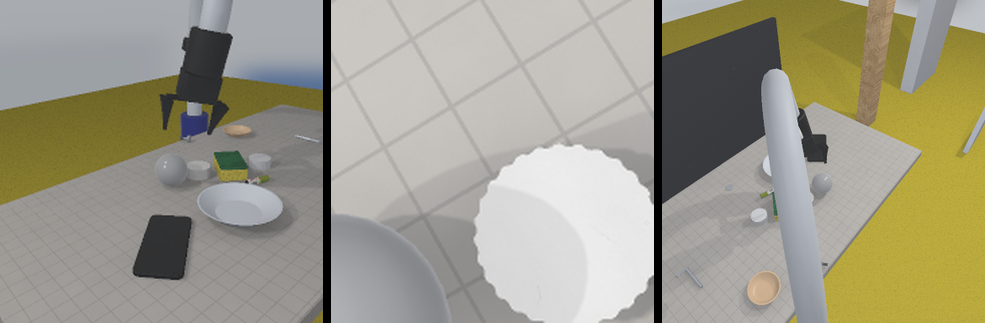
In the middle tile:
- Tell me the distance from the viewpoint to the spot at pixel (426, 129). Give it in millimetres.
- 254mm from the camera.
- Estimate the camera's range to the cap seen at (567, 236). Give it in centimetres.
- Roughly 22.6cm.
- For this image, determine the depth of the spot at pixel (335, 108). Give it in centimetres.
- Estimated at 25.6cm.
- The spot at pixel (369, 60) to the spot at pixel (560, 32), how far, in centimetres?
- About 6.2cm, straight-line.
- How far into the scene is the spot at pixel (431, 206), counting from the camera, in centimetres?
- Estimated at 25.3cm.
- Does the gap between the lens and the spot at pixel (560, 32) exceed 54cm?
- no
